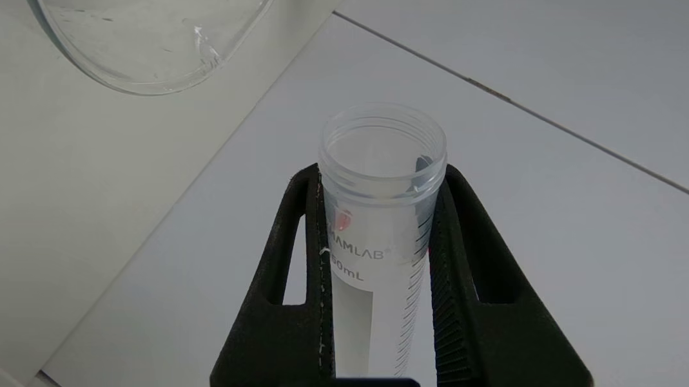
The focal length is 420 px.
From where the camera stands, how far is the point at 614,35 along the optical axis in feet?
1.35

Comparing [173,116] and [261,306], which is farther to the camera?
[173,116]

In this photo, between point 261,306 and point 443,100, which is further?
point 443,100

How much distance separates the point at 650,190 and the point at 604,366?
157 mm

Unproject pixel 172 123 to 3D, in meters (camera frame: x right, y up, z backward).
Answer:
(-0.120, 0.048, -0.290)

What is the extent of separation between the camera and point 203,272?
0.33 metres

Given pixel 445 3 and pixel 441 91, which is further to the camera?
pixel 445 3

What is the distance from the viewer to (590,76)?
1.303ft

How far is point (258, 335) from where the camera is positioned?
103 mm

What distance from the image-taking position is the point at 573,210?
35.4cm

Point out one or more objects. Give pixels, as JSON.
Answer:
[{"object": "clear test tube", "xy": [381, 214]}]

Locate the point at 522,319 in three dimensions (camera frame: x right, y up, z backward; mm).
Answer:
(44, -32, -105)

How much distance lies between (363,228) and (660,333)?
309 millimetres

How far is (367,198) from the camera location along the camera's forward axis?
14.2 cm

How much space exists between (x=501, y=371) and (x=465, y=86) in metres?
0.34

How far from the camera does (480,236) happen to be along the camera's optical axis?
0.14 meters

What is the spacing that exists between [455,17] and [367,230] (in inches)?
13.57

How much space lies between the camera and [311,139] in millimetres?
372
